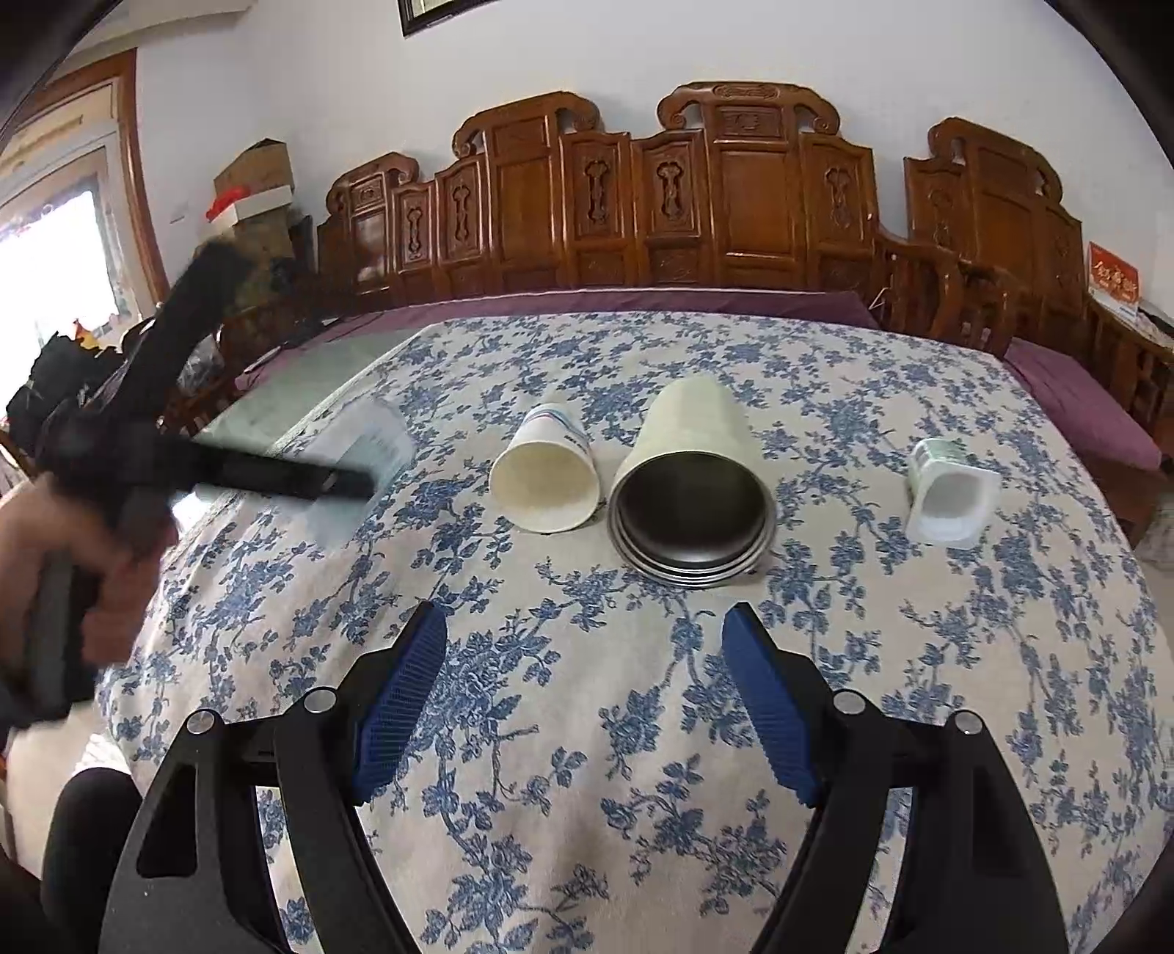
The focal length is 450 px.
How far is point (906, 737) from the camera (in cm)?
5.7
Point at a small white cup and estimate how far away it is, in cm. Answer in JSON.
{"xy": [955, 498], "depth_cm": 22.7}
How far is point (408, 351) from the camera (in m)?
0.672
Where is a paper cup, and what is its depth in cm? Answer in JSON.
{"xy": [544, 481], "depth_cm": 29.6}
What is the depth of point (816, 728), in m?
0.065
